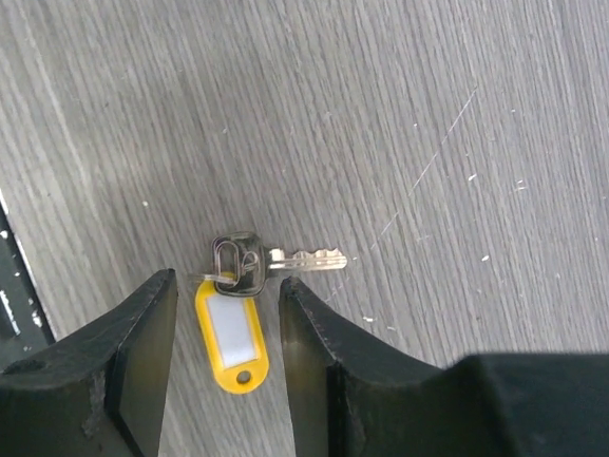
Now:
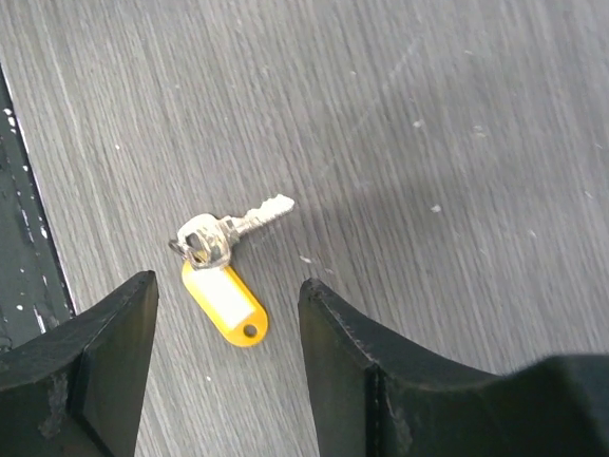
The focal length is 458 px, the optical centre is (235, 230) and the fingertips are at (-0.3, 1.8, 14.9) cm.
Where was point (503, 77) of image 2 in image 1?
[539, 135]
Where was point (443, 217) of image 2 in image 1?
[491, 266]
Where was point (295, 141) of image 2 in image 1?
[358, 196]
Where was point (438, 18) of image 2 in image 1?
[489, 76]
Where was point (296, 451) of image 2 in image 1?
out of view
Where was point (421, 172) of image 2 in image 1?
[474, 224]
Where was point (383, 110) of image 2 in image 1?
[442, 164]
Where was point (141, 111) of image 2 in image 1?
[178, 159]
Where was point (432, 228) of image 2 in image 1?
[482, 276]
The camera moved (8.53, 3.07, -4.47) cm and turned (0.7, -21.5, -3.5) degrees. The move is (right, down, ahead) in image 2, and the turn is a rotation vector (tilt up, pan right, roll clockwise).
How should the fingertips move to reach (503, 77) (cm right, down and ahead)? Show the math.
Same point in image 1: (539, 135)
Lens distortion: small
Corrected for the turn = (539, 135) rotated by (-0.7, 21.5, 3.5) degrees = (898, 133)
Parallax in x = 898 - 503 = 395 px
Pixels from centre = 898 - 235 = 663 px
Depth = (focal length * move right - pixels from centre * move ahead) / parallax = (458 * 8.53 - 663 * (-4.47)) / 395 = (3906.74 - (-2963.61)) / 395 = 6870.35 / 395 = 17.4 cm
Right of the camera = (x - centre x) * depth / focal length = (503 - 235) * 17.4 / 458 = 10.2 cm
Down from the camera = (y - centre y) * depth / focal length = (77 - 230) * 17.4 / 458 = -5.8 cm
From the fingertips = (right, down, depth) - fingertips = (10.2, -5.8, 17.4) - (-0.3, 1.8, 14.9) = (10.5, -7.6, 2.5) cm
Between the fingers? no
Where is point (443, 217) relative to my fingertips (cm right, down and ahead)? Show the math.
Same point in image 1: (491, 266)
Lens distortion: small
Corrected for the turn = (491, 266) rotated by (-0.7, 21.5, 3.5) degrees = (791, 314)
Parallax in x = 791 - 443 = 348 px
Pixels from centre = 791 - 235 = 556 px
Depth = (focal length * move right - pixels from centre * move ahead) / parallax = (458 * 8.53 - 556 * (-4.47)) / 348 = (3906.74 - (-2485.32)) / 348 = 6392.06 / 348 = 18.4 cm
Right of the camera = (x - centre x) * depth / focal length = (443 - 235) * 18.4 / 458 = 8.4 cm
Down from the camera = (y - centre y) * depth / focal length = (217 - 230) * 18.4 / 458 = -0.5 cm
From the fingertips = (right, down, depth) - fingertips = (8.4, -0.5, 18.4) - (-0.3, 1.8, 14.9) = (8.7, -2.3, 3.5) cm
Between the fingers? no
